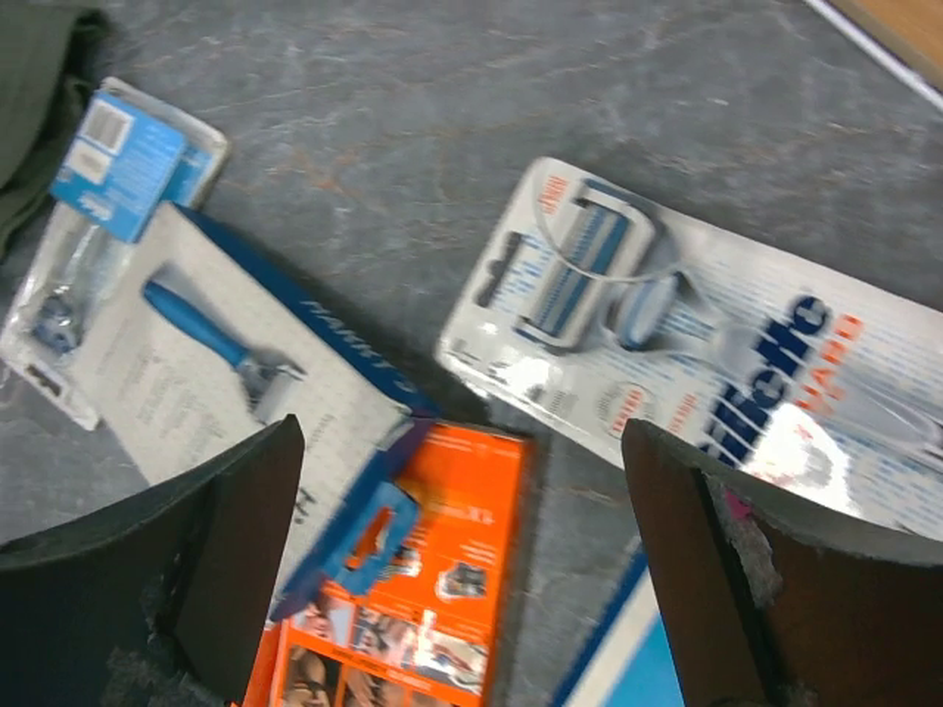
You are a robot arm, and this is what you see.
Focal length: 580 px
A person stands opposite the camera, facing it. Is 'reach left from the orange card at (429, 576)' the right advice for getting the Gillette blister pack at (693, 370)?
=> yes
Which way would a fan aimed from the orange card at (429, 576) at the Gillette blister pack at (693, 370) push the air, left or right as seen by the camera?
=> right
